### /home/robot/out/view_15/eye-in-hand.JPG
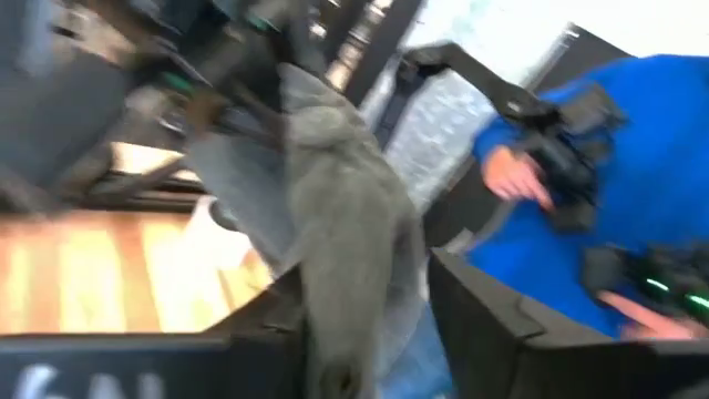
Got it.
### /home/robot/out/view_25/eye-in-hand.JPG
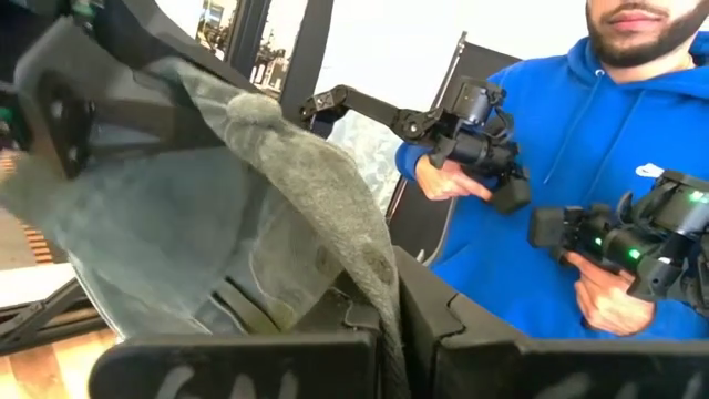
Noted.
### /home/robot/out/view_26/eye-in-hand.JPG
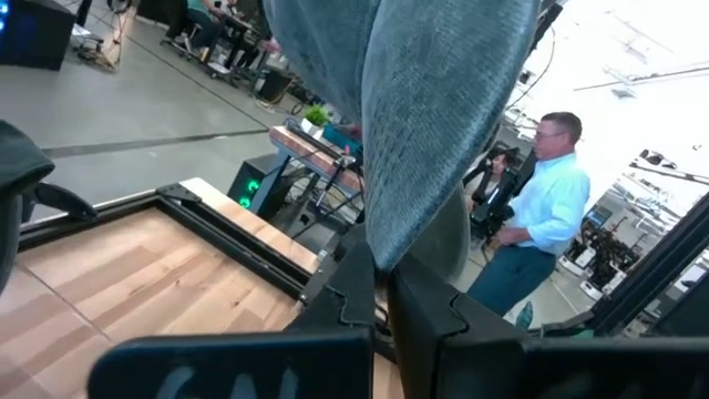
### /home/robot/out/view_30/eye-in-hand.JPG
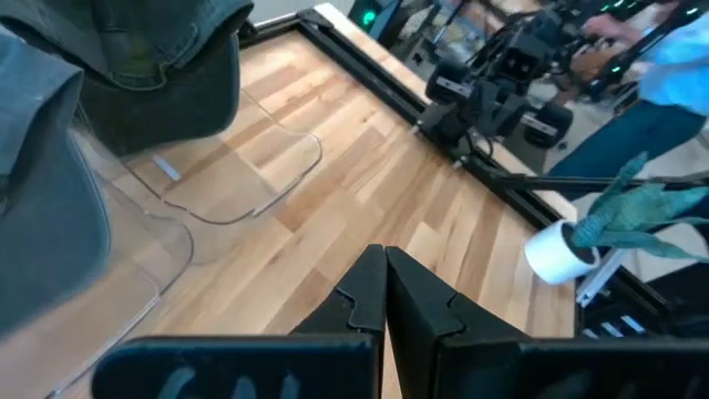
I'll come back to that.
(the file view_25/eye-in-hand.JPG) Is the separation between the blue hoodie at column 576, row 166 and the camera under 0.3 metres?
Nope
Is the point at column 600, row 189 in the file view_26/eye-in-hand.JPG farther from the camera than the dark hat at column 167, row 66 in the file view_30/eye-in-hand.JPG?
Yep
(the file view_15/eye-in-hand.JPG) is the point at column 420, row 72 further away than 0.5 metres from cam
Yep
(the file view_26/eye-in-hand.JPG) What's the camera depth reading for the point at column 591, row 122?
Roughly 4.250 metres
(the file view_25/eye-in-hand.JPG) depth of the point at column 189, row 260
Roughly 0.149 metres
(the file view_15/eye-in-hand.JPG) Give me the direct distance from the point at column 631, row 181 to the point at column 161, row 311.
Roughly 0.762 metres
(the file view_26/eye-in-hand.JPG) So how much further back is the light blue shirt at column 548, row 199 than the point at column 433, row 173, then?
Roughly 1.672 metres
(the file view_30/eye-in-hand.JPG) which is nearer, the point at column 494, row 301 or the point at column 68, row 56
The point at column 68, row 56
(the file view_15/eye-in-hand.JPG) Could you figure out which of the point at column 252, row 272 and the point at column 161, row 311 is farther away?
The point at column 252, row 272
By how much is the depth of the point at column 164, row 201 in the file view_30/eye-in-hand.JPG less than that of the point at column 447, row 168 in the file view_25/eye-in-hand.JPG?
0.252 metres
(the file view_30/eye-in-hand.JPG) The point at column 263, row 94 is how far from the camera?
Roughly 0.567 metres
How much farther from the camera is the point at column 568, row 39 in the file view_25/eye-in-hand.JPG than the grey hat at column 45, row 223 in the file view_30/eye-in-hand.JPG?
1.592 metres
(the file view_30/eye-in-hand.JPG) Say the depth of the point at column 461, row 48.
Roughly 2.642 metres
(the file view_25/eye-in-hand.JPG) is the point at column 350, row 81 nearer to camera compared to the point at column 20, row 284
Nope
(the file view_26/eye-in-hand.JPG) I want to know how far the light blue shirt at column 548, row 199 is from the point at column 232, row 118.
Roughly 3.580 metres
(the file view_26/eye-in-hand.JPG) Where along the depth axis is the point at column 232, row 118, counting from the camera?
Roughly 4.224 metres
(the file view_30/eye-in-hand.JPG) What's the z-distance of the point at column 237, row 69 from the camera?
Roughly 0.402 metres
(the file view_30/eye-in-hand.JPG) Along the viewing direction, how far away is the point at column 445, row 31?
Roughly 2.572 metres
